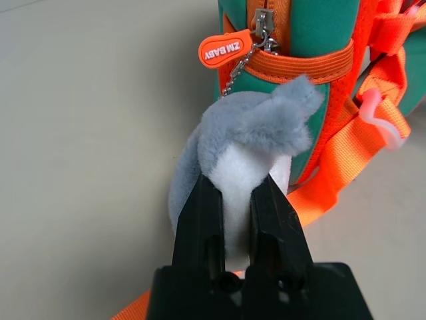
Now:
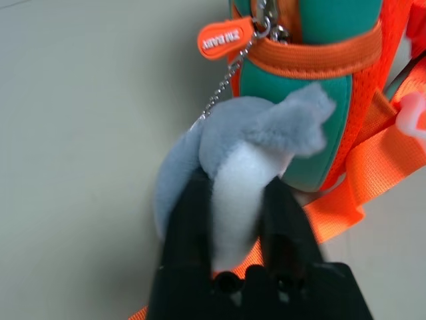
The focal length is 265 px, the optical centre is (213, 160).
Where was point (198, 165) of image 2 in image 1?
moved
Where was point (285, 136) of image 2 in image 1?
moved
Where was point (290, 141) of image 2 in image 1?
moved
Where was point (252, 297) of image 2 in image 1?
on the gripper
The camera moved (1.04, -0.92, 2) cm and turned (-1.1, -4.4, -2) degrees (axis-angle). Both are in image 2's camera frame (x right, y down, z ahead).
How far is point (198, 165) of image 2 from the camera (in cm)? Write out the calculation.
Same point in image 1: it moved, so can't triangulate
Depth ≈ 11.1 cm
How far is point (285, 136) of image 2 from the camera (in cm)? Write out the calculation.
Same point in image 1: it moved, so can't triangulate
Depth ≈ 9.0 cm
